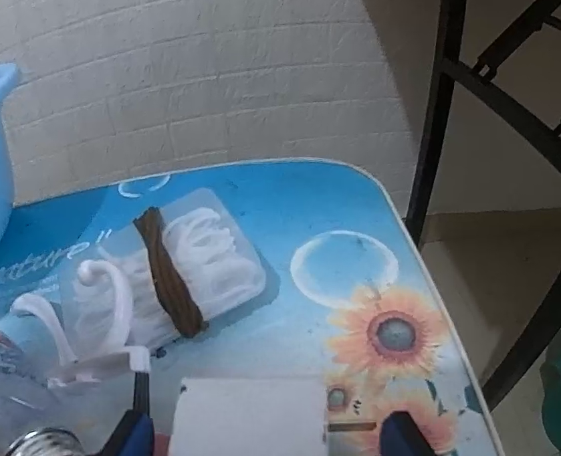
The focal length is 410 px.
point x=1, y=298 z-depth = 7.1 inches
point x=168, y=216 z-depth = 6.5 inches
point x=231, y=4 z-depth = 23.3 inches
point x=122, y=130 z-depth = 27.4 inches
point x=392, y=20 z-depth = 25.0 inches
point x=315, y=441 z-depth = 3.8 inches
